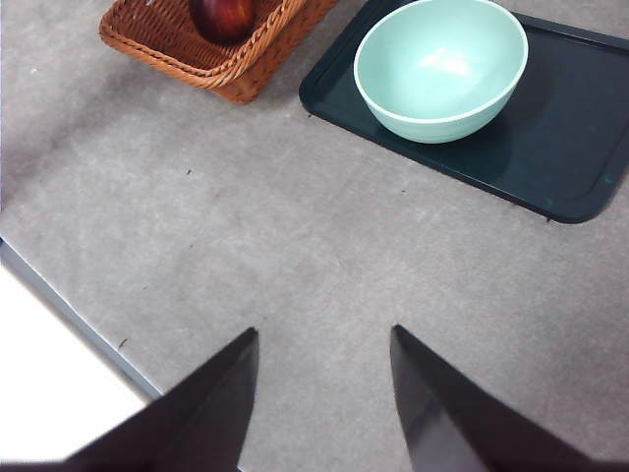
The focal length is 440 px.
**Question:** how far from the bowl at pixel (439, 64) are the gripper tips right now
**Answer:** Close to 0.319 m.

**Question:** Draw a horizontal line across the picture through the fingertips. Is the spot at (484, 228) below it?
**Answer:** No.

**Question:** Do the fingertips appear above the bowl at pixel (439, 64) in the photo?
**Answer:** No.

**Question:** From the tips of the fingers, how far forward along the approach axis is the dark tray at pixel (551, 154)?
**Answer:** I'd say 0.218 m.

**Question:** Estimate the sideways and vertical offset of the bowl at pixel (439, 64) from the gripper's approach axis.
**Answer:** It's 0.098 m right and 0.070 m up in the gripper's frame.

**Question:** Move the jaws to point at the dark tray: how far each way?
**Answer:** It needs 0.166 m right and 0.009 m up.

